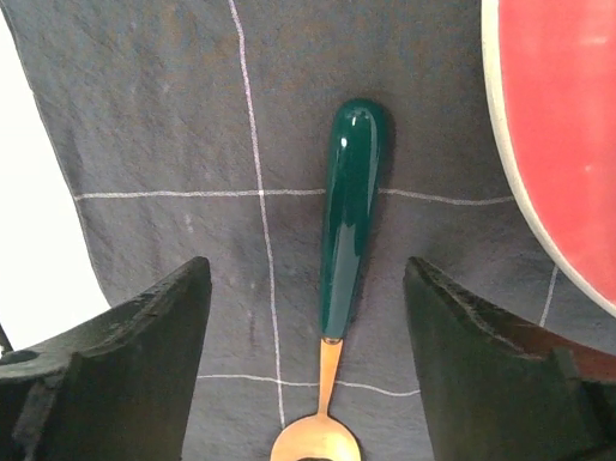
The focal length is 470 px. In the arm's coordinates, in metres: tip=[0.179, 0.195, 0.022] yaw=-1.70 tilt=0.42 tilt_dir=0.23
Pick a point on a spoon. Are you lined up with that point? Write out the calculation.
Spoon: at (316, 453)
Going straight down, the gripper lands at: (311, 246)
Offset right in the picture ≈ 0.004 m
Offset up in the picture ≈ -0.106 m
Picture right, in the arm's axes = (cos(yaw), sin(yaw)) = (cos(-1.70), sin(-1.70)) = (-0.129, -0.992)
Picture up, in the arm's axes = (-sin(yaw), cos(yaw)) = (0.992, -0.129)
Move = offset right * picture right + offset up * picture up = 0.004 * (-0.129, -0.992) + (-0.106) * (0.992, -0.129) = (-0.106, 0.010) m
Goal = tip + move = (0.179, 0.195) + (-0.106, 0.010) = (0.073, 0.205) m
Length of the move = sqrt((-0.106)^2 + 0.010^2) = 0.106 m
Lined up (within 0.02 m)? 0.106 >= 0.02, so no
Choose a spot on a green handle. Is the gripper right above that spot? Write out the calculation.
Green handle: at (360, 132)
Going straight down, the gripper lands at: (311, 246)
Offset right in the picture ≈ 0.014 m
Offset up in the picture ≈ 0.044 m
Picture right, in the arm's axes = (cos(yaw), sin(yaw)) = (cos(-1.70), sin(-1.70)) = (-0.129, -0.992)
Picture up, in the arm's axes = (-sin(yaw), cos(yaw)) = (0.992, -0.129)
Move = offset right * picture right + offset up * picture up = 0.014 * (-0.129, -0.992) + 0.044 * (0.992, -0.129) = (0.042, -0.020) m
Goal = tip + move = (0.179, 0.195) + (0.042, -0.020) = (0.221, 0.175) m
Length of the move = sqrt(0.042^2 + (-0.020)^2) = 0.047 m
Lined up (within 0.02 m)? 0.047 >= 0.02, so no
